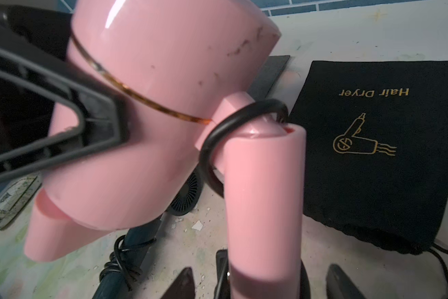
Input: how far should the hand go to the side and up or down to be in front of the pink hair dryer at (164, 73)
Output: Left by 2.7 cm, then up by 7.5 cm
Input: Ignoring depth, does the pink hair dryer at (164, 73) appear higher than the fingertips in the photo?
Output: Yes
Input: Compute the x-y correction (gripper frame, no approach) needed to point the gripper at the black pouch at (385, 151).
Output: Right by 15.4 cm, then down by 4.2 cm
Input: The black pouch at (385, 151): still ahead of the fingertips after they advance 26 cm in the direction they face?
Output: No
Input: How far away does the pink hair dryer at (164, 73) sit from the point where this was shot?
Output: ~6.8 cm
